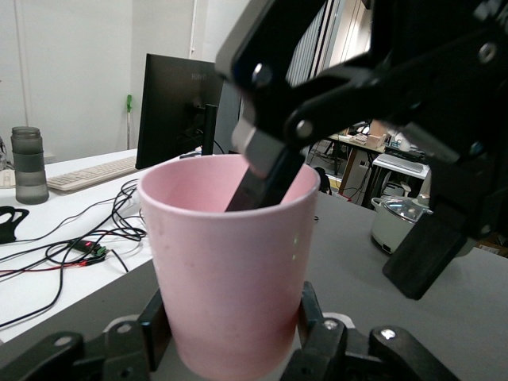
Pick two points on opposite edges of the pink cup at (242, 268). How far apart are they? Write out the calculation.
Physical size ≈ 5.5 cm
Edge pixels: (153, 258), (303, 276)
Size in pixels = √((303 - 153)² + (276 - 258)²) = 151 px
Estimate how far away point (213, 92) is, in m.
1.160
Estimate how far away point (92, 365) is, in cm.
10.3
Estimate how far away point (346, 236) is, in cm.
105.9
